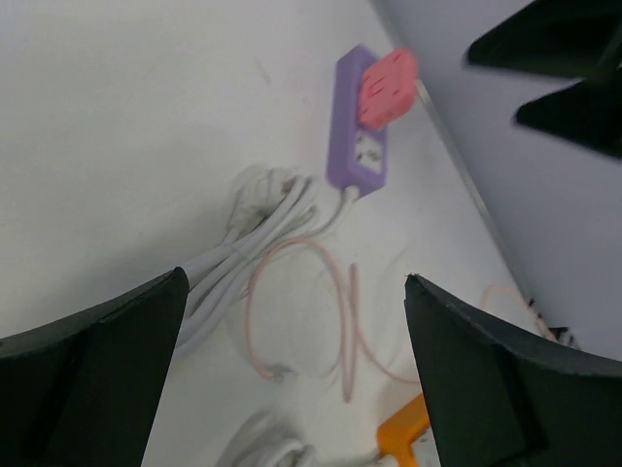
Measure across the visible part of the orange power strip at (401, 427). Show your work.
True size ≈ 3.3 cm
Endpoints: (383, 422), (423, 433)
Size in the image = √((423 - 383)² + (433 - 422)²) = 41 px
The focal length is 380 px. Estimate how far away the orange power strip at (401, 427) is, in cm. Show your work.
Distance = focal length · true size / size in the image = 380 · 3.3 / 41 = 30.6 cm
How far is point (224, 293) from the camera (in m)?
0.261
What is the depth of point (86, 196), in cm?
22.1
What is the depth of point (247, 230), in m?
0.278
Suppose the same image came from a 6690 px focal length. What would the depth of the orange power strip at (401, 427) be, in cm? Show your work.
Distance = focal length · true size / size in the image = 6690 · 3.3 / 41 = 538.5 cm
